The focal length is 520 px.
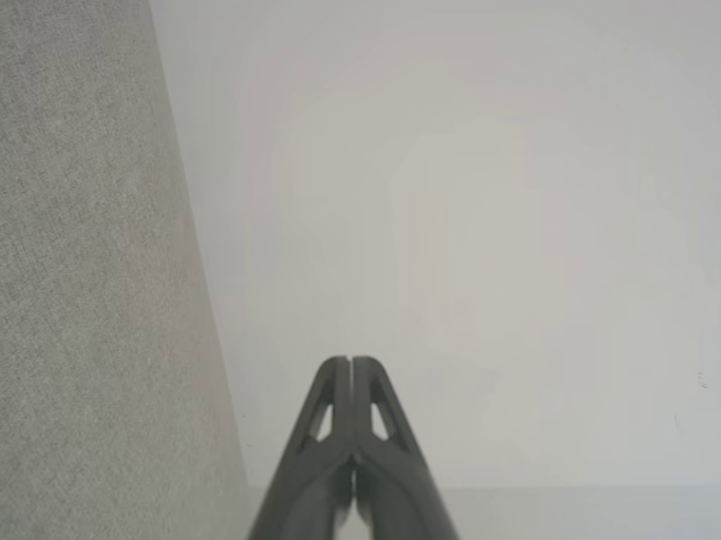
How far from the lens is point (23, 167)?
0.186 m

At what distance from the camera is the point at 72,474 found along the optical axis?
0.659ft

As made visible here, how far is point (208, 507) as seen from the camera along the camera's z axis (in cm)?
33.9

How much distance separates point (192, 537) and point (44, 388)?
170mm

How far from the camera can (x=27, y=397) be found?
180mm

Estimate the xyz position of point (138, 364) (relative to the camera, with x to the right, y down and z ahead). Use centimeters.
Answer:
(-11.1, 4.7, 25.5)

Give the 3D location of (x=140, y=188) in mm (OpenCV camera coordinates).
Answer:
(-116, -43, 271)

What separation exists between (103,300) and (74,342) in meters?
0.028

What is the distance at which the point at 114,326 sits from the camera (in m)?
0.236

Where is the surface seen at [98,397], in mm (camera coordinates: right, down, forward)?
(-115, 55, 221)

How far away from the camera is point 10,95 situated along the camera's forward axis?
0.594 feet

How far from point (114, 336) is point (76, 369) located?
0.031 meters

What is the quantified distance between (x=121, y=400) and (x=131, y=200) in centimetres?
9.9

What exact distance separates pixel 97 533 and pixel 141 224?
0.148 meters

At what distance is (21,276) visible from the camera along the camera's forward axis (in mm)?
181

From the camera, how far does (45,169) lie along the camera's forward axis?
197 mm

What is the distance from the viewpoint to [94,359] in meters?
0.220

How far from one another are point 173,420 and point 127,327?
7.3 centimetres
